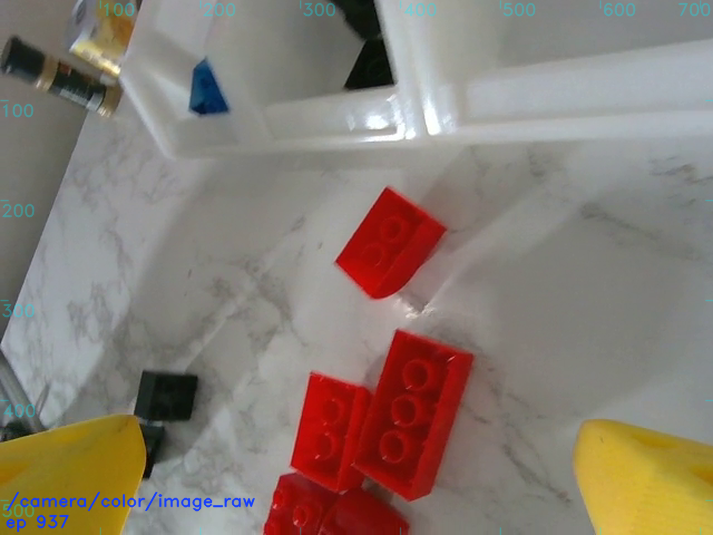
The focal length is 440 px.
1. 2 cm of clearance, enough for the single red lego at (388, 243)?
no
